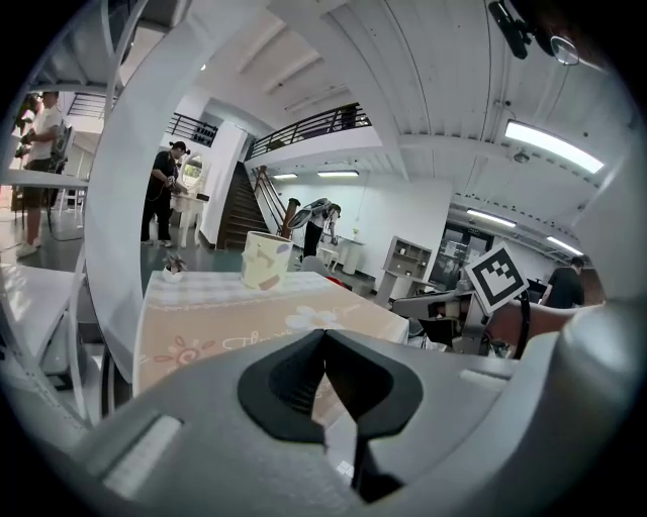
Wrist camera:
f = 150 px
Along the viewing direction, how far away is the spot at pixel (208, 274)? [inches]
The spot at pixel (208, 274) has a depth from the camera of 19.4 in.
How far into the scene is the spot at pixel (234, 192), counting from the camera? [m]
The estimated depth of the spot at pixel (234, 192) from the camera is 2.227 m.
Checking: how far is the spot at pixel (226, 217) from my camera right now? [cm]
The spot at pixel (226, 217) has a depth from the camera of 227.9 cm.
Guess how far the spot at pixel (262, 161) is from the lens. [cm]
In this image, the depth of the spot at pixel (262, 161) is roughly 419.4 cm.
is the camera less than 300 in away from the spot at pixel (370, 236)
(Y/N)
Y
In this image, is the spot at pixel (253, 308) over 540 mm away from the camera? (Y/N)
N
